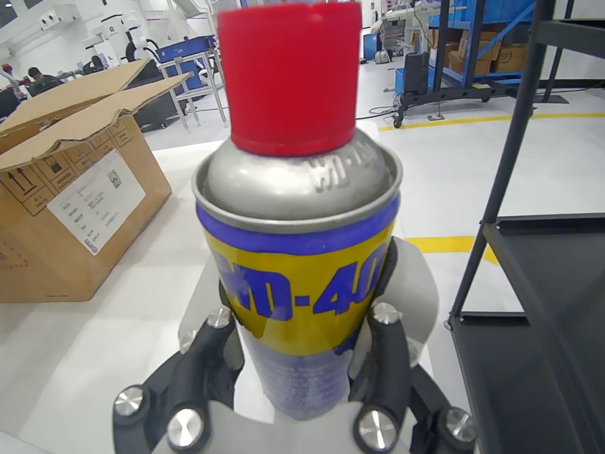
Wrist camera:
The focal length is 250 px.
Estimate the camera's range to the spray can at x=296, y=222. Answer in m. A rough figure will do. around 0.06 metres
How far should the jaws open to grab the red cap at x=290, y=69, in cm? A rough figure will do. around 3 centimetres
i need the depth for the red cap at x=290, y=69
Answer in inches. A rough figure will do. around 2 inches
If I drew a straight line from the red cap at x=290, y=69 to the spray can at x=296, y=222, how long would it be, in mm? around 32 millimetres
